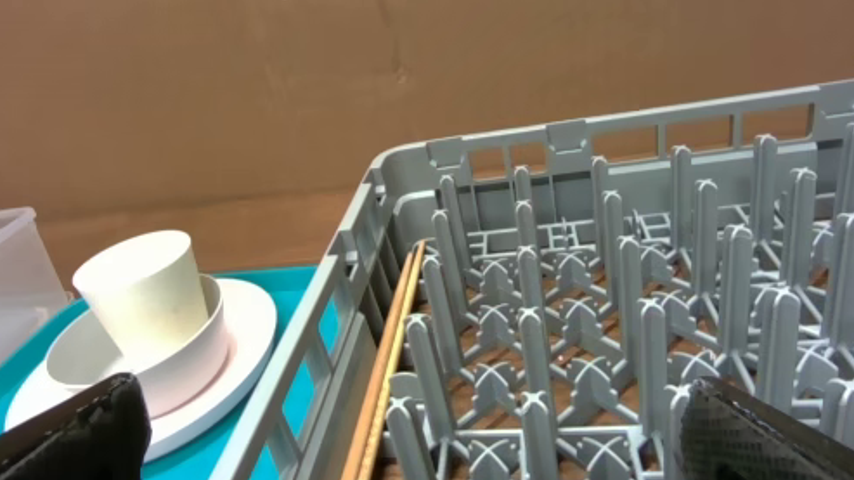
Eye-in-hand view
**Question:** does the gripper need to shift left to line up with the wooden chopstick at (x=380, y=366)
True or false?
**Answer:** True.

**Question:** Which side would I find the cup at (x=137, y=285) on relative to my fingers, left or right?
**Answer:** Left.

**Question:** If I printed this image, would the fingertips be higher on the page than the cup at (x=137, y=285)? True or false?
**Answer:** False.

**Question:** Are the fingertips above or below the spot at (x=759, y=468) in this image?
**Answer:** Above.

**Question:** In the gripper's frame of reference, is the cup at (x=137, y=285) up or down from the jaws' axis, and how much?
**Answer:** Down: 12.5 cm.

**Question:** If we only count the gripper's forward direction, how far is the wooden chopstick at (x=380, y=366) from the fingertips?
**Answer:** About 19.2 cm.

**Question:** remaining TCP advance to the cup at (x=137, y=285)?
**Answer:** About 22.6 cm.

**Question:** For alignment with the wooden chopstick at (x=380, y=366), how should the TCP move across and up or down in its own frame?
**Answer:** Left: 2.1 cm, down: 16.0 cm.

